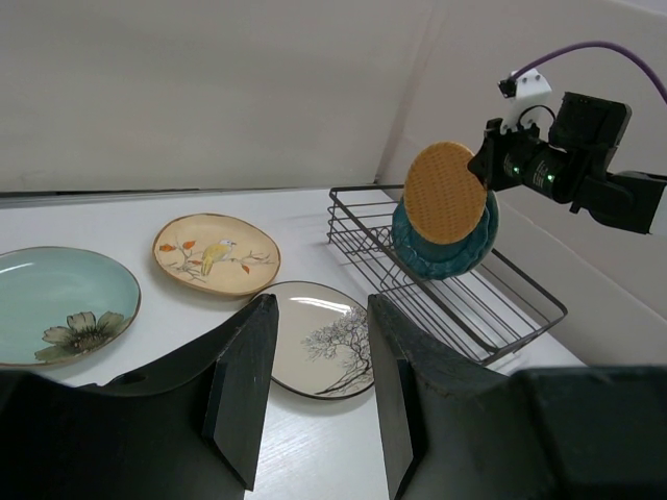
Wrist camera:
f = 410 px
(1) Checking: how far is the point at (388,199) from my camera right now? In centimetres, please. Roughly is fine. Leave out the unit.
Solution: 107
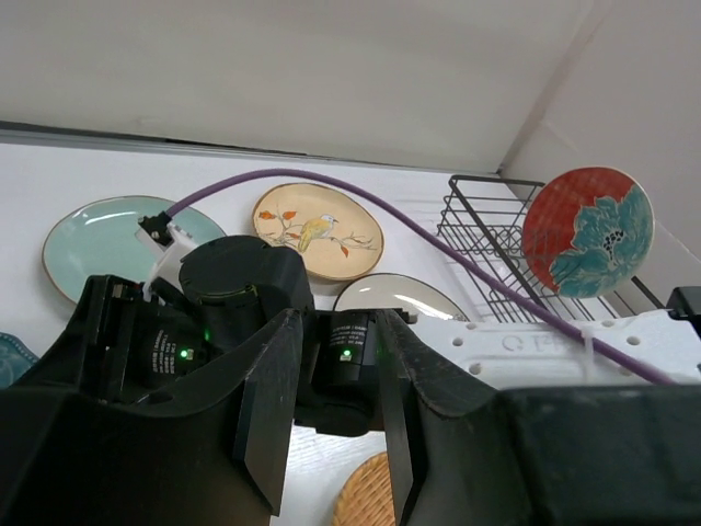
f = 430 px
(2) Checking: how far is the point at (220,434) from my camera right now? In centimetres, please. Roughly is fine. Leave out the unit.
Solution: 7
